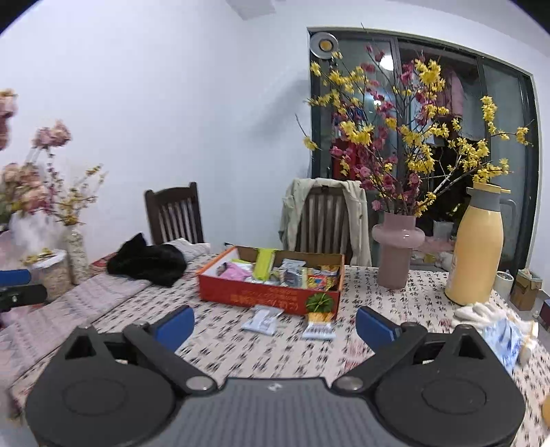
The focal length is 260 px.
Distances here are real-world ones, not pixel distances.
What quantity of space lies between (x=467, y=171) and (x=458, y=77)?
251.7cm

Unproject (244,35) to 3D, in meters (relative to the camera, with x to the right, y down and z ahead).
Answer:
(-0.280, -1.855, 1.655)

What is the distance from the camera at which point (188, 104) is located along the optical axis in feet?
4.17

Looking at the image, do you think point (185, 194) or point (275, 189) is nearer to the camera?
point (185, 194)

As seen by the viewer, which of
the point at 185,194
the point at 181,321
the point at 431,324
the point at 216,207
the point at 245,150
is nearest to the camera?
the point at 181,321

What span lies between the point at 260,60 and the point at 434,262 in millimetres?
2796

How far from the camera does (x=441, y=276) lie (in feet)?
2.25

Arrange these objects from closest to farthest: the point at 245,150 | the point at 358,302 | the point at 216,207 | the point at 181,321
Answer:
the point at 181,321 < the point at 358,302 < the point at 216,207 < the point at 245,150

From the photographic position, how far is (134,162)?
958mm

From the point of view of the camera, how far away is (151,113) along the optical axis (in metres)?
1.00

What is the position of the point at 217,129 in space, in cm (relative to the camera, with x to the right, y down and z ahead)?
(-40.9, -82.8, 162.7)

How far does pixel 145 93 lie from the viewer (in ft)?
3.03

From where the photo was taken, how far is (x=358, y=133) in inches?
14.88

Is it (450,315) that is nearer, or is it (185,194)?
(450,315)

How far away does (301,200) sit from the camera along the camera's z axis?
58.78 inches

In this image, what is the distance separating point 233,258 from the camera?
2.436 feet

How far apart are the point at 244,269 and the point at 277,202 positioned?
1.49 m

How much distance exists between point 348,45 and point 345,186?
143.4 centimetres

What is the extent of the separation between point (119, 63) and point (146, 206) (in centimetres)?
69.5

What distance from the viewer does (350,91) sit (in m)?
0.59

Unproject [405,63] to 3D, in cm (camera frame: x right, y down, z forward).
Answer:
(112.8, -161.1, 157.9)

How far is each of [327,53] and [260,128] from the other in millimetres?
842
